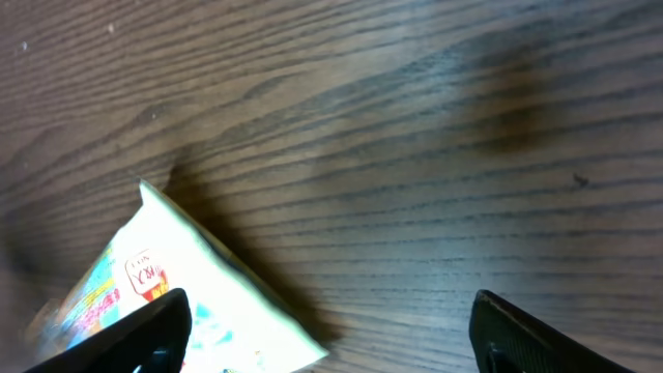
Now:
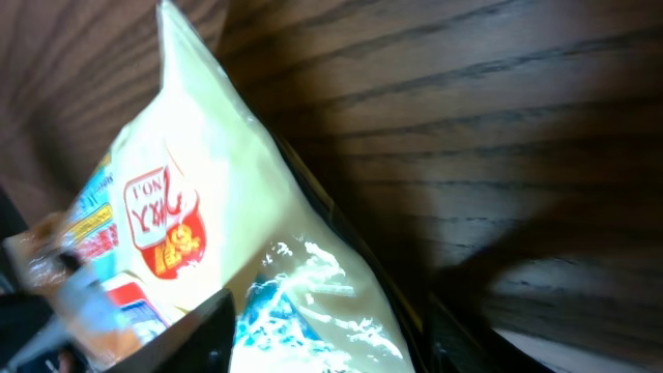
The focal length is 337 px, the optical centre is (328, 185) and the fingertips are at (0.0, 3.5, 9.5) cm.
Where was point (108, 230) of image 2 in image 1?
[112, 294]
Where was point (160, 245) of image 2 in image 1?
[155, 287]
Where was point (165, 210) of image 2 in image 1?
[154, 270]
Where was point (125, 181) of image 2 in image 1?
[125, 260]
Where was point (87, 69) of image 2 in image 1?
[79, 187]
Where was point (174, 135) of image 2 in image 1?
[155, 232]
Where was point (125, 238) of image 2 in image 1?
[128, 292]
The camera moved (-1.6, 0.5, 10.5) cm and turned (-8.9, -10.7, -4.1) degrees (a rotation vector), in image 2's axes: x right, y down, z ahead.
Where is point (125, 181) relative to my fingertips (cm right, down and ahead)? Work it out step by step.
In image 1: (125, 260)
Lens distortion: small
With the camera's turn undone = (125, 260) rotated by (8.9, 10.7, 4.1) degrees = (203, 191)
Parallax in x = 203 - 125 = 78 px
Pixels from centre = 203 - 328 = -125 px
Depth = (focal length * move right - pixels from centre * move ahead) / parallax = (337 * (-1.6) - (-125) * 10.5) / 78 = (-539.2 - (-1312.5)) / 78 = 773.3 / 78 = 9.9 cm
Right of the camera = (x - centre x) * depth / focal length = (125 - 328) * 9.9 / 337 = -6.0 cm
Down from the camera = (y - centre y) * depth / focal length = (181 - 185) * 9.9 / 337 = -0.1 cm
From the fingertips = (right, down, depth) - fingertips = (-6.0, -0.1, 9.9) - (0.0, 3.5, 9.5) = (-6.0, -3.6, 0.4) cm
If I closed now, would that point be between the fingertips? no
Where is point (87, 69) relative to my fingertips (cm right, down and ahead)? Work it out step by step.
In image 1: (79, 187)
Lens distortion: small
With the camera's turn undone = (79, 187) rotated by (8.9, 10.7, 4.1) degrees = (165, 123)
Parallax in x = 165 - 87 = 78 px
Pixels from centre = 165 - 328 = -163 px
Depth = (focal length * move right - pixels from centre * move ahead) / parallax = (337 * (-1.6) - (-163) * 10.5) / 78 = (-539.2 - (-1711.5)) / 78 = 1172.3 / 78 = 15.0 cm
Right of the camera ≈ -10.9 cm
Down from the camera ≈ -5.2 cm
From the fingertips = (right, down, depth) - fingertips = (-10.9, -5.2, 15.0) - (0.0, 3.5, 9.5) = (-10.9, -8.7, 5.5) cm
If I closed now, would that point be between the fingertips? no
